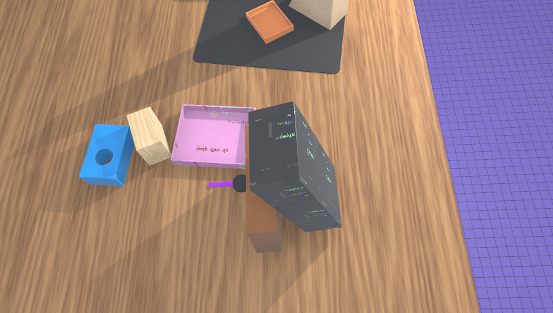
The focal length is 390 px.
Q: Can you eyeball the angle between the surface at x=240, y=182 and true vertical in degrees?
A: 90
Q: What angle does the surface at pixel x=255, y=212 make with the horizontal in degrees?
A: 0
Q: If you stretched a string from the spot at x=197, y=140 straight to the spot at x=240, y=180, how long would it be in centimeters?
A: 9.2
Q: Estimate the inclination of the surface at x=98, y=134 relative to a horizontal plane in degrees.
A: 0
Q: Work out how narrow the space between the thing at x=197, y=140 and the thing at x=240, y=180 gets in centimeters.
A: 1.0
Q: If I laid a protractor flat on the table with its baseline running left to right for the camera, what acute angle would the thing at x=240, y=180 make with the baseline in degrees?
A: 10
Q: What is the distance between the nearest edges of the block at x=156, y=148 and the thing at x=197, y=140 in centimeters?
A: 0.4
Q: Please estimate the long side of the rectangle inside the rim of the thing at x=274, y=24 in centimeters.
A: 6.3
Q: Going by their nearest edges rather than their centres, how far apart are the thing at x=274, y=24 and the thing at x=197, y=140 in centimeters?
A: 12.9
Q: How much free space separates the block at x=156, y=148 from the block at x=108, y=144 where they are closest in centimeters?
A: 0.5
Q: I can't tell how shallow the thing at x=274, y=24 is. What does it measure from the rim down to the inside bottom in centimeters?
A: 0.8
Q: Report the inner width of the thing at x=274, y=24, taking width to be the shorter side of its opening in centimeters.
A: 4.8
